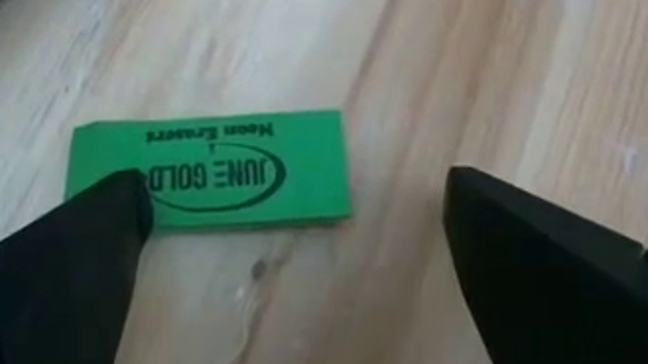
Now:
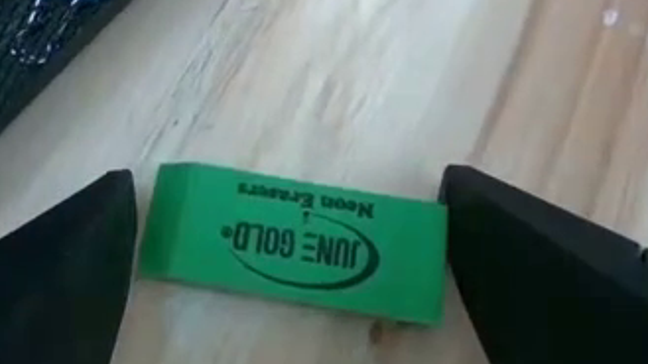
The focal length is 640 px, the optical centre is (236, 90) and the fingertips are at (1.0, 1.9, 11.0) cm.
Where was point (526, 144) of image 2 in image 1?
[399, 84]
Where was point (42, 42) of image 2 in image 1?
out of view
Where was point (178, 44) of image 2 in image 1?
[66, 17]
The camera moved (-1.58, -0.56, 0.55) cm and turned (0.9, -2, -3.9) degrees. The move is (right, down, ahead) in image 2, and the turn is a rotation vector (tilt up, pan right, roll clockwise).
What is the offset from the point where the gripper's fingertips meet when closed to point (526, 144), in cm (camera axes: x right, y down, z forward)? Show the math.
In image 1: (399, 84)
Lens distortion: small
Without the rotation = (399, 84) rotated by (-0.9, 2, 3.9) degrees = (423, 106)
Disparity in x = 423 − 526 = -103 px
Pixels from centre = 423 − 236 = 187 px
Depth = (focal length × move right − pixels from centre × move ahead) ÷ disparity = (640 × (-1.58) − 187 × 0.55) ÷ (-103) = (-1011.2 − 102.85) ÷ (-103) = -1114.05 ÷ (-103) = 10.8 cm
Right of the camera = (x − centre x) × depth ÷ focal length = (526 − 236) × 10.8 ÷ 640 = 4.9 cm
Down from the camera = (y − centre y) × depth ÷ focal length = (144 − 90) × 10.8 ÷ 640 = 0.9 cm
From the fingertips = (right, down, depth) − fingertips = (4.9, 0.9, 10.8) − (1.0, 1.9, 11.0) = (3.9, -1.0, -0.2) cm
Is that point where the fingertips would close? maybe
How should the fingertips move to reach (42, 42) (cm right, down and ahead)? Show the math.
In image 1: out of view, so can't triangulate
Depth by eye ≈ 10.6 cm
Right of the camera = (x − centre x) × depth ÷ focal length = (42 − 236) × 10.6 ÷ 640 = -3.2 cm
Down from the camera = (y − centre y) × depth ÷ focal length = (42 − 90) × 10.6 ÷ 640 = -0.8 cm
From the fingertips = (right, down, depth) − fingertips = (-3.2, -0.8, 10.6) − (1.0, 1.9, 11.0) = (-4.2, -2.7, -0.4) cm
Is that point where the fingertips would close? no
